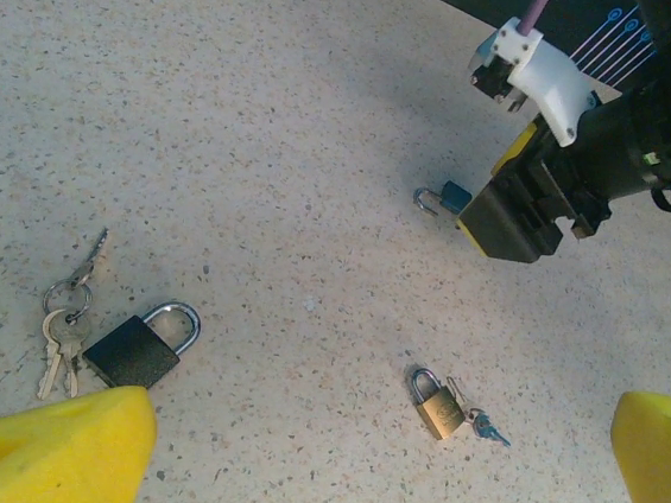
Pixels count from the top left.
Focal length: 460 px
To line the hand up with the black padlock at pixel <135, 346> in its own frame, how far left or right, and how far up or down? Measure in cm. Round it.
11 cm to the left; 7 cm down.
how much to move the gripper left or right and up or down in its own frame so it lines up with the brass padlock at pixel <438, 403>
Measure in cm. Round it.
4 cm to the right; 14 cm down.
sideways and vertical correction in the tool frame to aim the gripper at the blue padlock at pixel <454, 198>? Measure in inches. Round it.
2 in to the right; 3 in down.
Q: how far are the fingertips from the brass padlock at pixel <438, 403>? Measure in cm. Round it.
About 21 cm.
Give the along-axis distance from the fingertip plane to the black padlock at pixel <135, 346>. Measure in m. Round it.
About 0.10 m.
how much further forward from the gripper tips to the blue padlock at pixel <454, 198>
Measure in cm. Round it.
About 30 cm.
